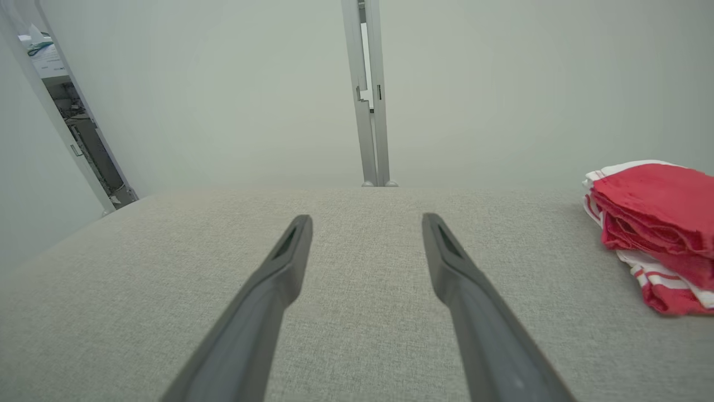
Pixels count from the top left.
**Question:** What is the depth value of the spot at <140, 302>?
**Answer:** 0.297 meters

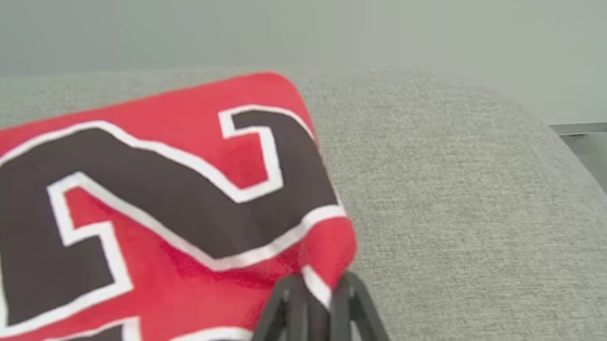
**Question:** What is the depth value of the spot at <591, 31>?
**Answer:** 0.649 meters

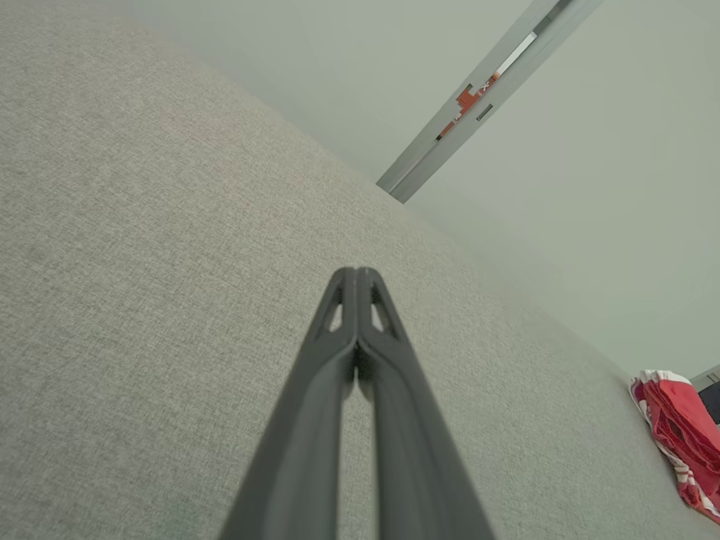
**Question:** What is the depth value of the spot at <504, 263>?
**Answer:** 0.921 meters

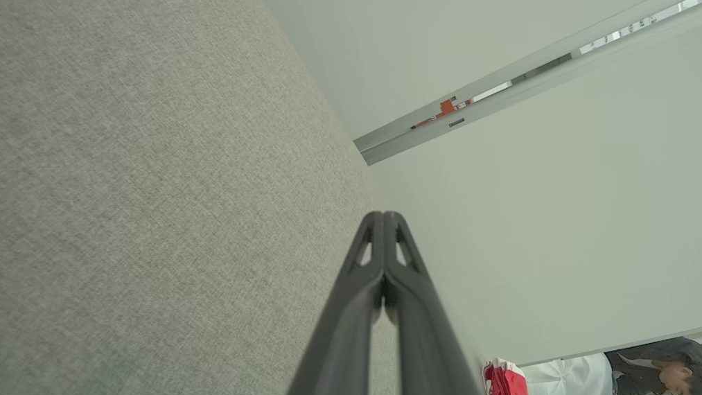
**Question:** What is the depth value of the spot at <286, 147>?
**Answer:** 0.305 meters

